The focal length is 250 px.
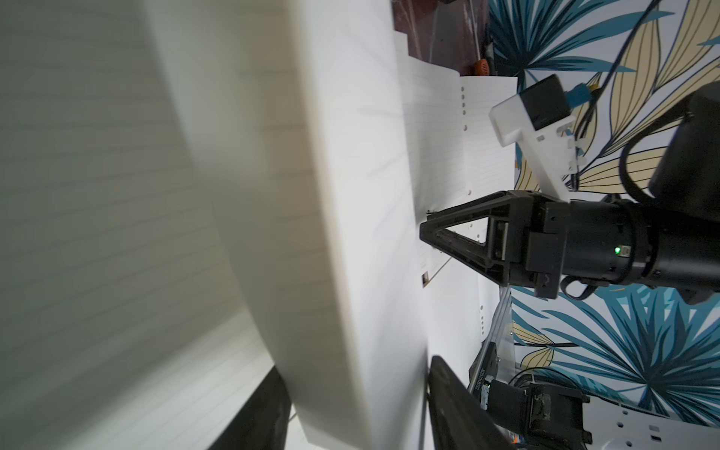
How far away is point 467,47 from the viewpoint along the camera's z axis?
1.210 feet

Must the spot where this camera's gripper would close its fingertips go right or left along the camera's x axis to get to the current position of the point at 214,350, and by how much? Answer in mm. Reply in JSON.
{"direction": "left", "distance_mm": 65}

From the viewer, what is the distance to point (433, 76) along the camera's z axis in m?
0.28

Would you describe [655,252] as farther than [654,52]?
No

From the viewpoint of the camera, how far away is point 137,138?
9.1 centimetres

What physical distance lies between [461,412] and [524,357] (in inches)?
33.72

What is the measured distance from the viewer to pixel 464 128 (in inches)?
13.95

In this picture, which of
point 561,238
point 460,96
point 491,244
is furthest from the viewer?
point 460,96

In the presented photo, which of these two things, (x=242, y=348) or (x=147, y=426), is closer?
(x=147, y=426)

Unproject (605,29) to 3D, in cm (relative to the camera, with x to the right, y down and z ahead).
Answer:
(42.5, -31.2, 43.1)

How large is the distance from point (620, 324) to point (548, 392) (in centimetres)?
33.7

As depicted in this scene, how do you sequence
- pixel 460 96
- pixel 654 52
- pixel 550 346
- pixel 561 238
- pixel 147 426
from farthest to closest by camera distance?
pixel 550 346 → pixel 654 52 → pixel 460 96 → pixel 561 238 → pixel 147 426

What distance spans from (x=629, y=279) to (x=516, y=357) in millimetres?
694

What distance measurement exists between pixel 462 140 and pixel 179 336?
364mm

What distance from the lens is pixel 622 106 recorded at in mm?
447

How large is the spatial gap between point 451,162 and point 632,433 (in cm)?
39.2

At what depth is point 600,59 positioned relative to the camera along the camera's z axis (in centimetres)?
44.5

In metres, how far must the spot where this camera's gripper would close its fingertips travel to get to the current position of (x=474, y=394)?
0.44

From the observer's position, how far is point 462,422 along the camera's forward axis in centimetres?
6.5

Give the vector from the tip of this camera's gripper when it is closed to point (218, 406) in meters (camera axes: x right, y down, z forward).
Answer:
(-0.065, 0.028, 0.020)

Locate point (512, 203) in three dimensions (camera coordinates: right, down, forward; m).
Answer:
(0.121, -0.015, 0.198)

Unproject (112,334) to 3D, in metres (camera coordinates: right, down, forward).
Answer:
(-0.086, 0.036, 0.088)

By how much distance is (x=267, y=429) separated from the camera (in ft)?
0.23

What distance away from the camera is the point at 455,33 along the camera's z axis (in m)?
0.33

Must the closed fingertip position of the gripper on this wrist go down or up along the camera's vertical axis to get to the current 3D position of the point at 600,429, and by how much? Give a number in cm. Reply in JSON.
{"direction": "down", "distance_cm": 20.5}

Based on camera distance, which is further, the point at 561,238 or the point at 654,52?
the point at 654,52
